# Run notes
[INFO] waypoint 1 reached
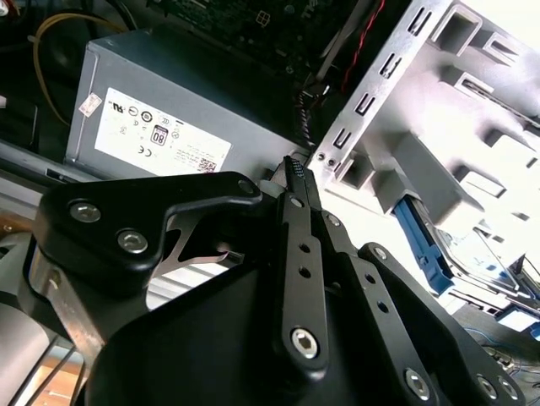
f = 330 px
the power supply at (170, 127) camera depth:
200 millimeters
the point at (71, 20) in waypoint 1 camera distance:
303 millimeters
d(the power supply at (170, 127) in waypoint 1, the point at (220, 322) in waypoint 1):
157 millimeters
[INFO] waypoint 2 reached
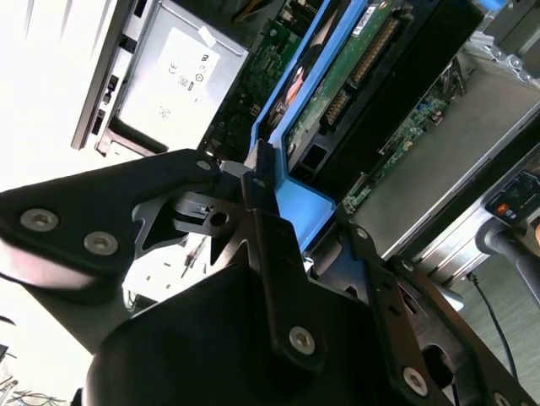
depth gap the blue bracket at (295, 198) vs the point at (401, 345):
54 millimeters
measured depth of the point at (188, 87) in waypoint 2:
290 millimeters
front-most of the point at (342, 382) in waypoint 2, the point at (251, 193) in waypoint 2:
The point at (342, 382) in waypoint 2
